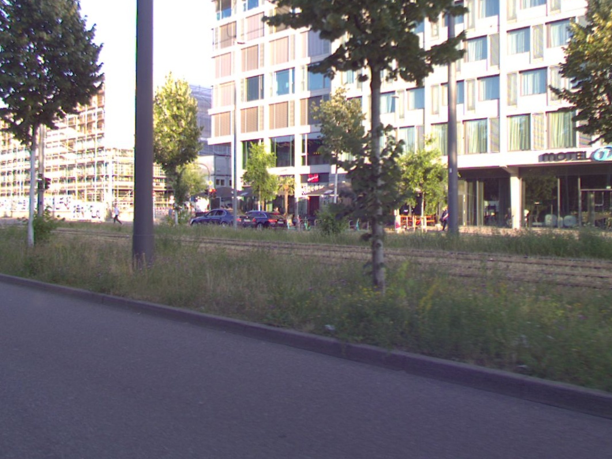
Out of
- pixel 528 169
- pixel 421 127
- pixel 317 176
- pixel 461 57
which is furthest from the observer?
pixel 317 176

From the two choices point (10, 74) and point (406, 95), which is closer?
point (10, 74)

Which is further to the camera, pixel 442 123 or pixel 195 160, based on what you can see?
pixel 442 123

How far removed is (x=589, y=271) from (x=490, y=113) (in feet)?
98.6

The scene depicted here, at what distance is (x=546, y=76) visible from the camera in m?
36.5

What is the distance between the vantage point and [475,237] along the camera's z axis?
1706cm

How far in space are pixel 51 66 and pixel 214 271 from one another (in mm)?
7167

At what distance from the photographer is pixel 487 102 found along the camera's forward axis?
38835mm

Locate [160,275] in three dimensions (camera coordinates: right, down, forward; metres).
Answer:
(-2.16, 0.66, 8.64)

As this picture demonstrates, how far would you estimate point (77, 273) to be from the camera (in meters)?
9.82

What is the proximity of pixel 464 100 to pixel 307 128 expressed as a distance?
16.7 m

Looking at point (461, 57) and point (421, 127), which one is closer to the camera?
point (461, 57)

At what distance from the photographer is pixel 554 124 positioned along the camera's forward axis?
120ft

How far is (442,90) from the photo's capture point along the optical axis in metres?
41.4

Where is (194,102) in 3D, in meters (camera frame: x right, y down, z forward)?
(-5.54, -6.16, 28.24)

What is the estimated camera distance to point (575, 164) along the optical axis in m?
36.4

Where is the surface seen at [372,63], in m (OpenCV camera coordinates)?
(0.78, -1.87, 6.59)

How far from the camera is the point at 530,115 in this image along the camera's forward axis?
37299 mm

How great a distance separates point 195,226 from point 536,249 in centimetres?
1468

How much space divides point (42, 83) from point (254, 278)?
7435mm

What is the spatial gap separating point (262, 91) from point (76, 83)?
1740 inches

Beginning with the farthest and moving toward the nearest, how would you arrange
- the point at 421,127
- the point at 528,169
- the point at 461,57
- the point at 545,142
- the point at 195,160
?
the point at 421,127 → the point at 528,169 → the point at 545,142 → the point at 195,160 → the point at 461,57

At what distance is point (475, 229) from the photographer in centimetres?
1703
